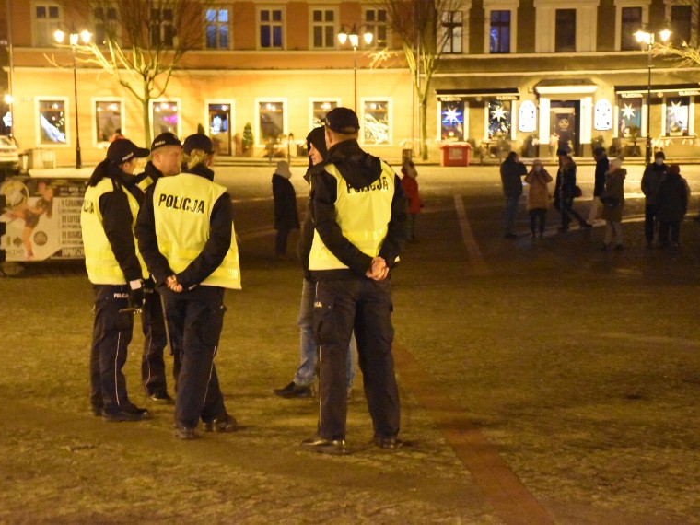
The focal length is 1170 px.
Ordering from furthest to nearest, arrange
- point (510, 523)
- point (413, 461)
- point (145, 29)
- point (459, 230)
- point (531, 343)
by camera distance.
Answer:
point (145, 29) > point (459, 230) > point (531, 343) > point (413, 461) > point (510, 523)

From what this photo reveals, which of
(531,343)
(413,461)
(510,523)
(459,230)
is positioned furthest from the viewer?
(459,230)

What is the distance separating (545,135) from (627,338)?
1638 inches

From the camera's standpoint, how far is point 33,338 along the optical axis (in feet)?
34.2

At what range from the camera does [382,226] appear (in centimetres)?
653

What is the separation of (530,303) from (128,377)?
5.26m

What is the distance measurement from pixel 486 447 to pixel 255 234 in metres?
14.2

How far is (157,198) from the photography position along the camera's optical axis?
6663mm

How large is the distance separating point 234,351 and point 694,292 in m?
6.13

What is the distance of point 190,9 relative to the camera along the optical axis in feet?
162

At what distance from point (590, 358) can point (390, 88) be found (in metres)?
42.4

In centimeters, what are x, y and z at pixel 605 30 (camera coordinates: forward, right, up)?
(5087, 1114, 1010)

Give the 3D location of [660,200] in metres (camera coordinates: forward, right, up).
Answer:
(18.13, 4.83, 0.97)

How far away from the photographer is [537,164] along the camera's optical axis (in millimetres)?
20151

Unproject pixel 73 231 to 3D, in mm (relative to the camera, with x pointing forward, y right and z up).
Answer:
(15261, -3632, 405)

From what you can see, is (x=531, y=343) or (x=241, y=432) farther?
(x=531, y=343)

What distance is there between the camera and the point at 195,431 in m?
6.93

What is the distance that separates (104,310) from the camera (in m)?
7.29

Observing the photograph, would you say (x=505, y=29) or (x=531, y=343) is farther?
(x=505, y=29)

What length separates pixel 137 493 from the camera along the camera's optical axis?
5.82 m

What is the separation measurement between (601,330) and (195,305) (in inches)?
207

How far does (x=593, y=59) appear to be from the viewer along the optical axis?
50.8m

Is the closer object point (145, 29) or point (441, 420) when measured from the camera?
point (441, 420)
